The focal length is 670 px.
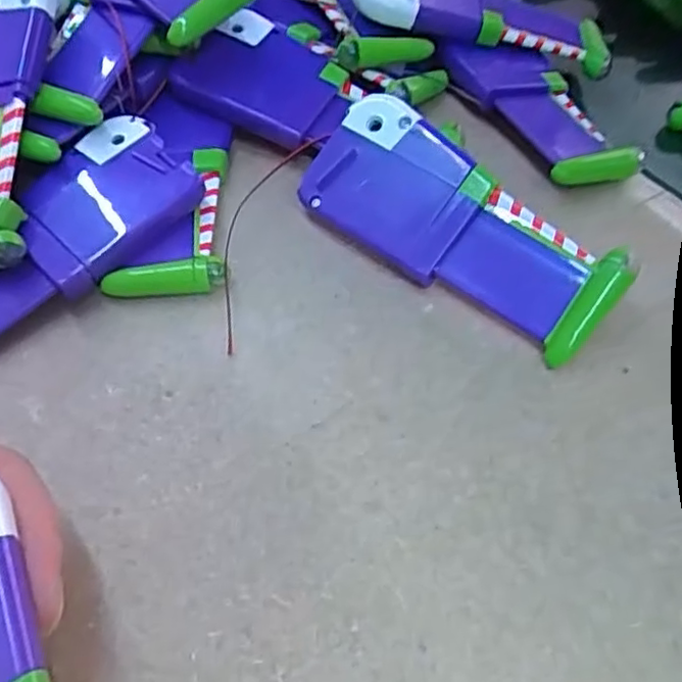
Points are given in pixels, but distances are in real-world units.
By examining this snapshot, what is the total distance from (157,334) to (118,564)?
3.12 inches

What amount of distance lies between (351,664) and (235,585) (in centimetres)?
3.7

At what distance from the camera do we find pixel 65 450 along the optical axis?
20.5 centimetres

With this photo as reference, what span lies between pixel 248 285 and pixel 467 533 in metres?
0.12

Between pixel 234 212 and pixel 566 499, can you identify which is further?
pixel 234 212

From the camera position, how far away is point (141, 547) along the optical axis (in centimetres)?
18.8

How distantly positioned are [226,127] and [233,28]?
0.147ft

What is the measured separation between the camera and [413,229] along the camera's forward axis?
0.776 ft

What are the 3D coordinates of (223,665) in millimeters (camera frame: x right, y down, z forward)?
(-30, 83, 170)

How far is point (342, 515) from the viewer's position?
0.19m

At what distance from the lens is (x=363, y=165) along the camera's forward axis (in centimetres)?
24.8

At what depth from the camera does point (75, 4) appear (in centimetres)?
26.4

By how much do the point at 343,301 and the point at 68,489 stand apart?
10.8 centimetres

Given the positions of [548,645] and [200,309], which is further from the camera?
[200,309]

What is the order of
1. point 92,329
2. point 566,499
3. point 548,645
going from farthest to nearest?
1. point 92,329
2. point 566,499
3. point 548,645

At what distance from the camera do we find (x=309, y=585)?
0.18 meters

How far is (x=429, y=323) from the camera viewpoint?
232mm

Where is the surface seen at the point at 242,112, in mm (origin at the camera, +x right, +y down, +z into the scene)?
(-39, -91, 266)

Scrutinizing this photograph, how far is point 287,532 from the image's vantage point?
19.1 centimetres

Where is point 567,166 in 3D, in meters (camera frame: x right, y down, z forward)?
(0.086, -0.066, 0.254)

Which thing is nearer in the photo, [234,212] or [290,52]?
[234,212]

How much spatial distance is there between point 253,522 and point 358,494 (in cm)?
3.2

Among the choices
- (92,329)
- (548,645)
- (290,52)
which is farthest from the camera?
(290,52)
